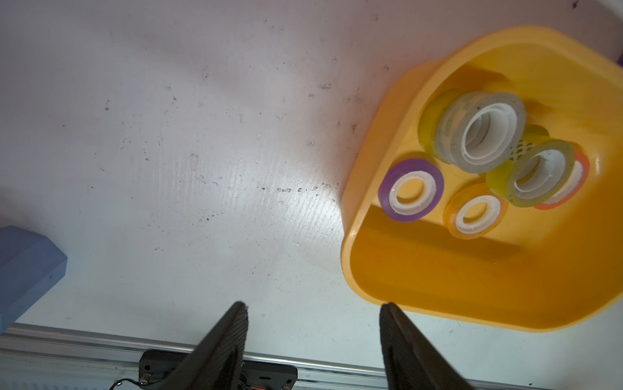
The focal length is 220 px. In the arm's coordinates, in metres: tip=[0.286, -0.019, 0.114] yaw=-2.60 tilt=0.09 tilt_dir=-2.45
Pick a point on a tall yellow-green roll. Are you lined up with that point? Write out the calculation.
Tall yellow-green roll: at (531, 176)
Going straight down, the gripper lands at: (300, 198)
Error right in the picture ≈ 0.175 m
Error up in the picture ≈ 0.023 m
Picture right, in the arm's axes = (cos(yaw), sin(yaw)) = (cos(-2.60), sin(-2.60)) = (-0.857, -0.516)
Picture up, in the arm's axes = (-sin(yaw), cos(yaw)) = (0.516, -0.857)
Move = error right × picture right + error up × picture up = 0.175 × (-0.857, -0.516) + 0.023 × (0.516, -0.857) = (-0.138, -0.110) m
New position = tip + move = (0.286, -0.019) + (-0.138, -0.110) = (0.148, -0.129) m
Distance to move = √((-0.138)² + (-0.110)²) = 0.176 m
Lined up (within 0.02 m)? 0.176 ≥ 0.02, so no
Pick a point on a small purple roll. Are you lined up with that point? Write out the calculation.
Small purple roll: at (416, 168)
Going straight down, the gripper lands at: (300, 198)
Error right in the picture ≈ 0.093 m
Error up in the picture ≈ 0.027 m
Picture right, in the arm's axes = (cos(yaw), sin(yaw)) = (cos(-2.60), sin(-2.60)) = (-0.857, -0.516)
Picture up, in the arm's axes = (-sin(yaw), cos(yaw)) = (0.516, -0.857)
Move = error right × picture right + error up × picture up = 0.093 × (-0.857, -0.516) + 0.027 × (0.516, -0.857) = (-0.066, -0.071) m
New position = tip + move = (0.286, -0.019) + (-0.066, -0.071) = (0.220, -0.090) m
Distance to move = √((-0.066)² + (-0.071)²) = 0.097 m
Lined up (within 0.02 m)? 0.097 ≥ 0.02, so no
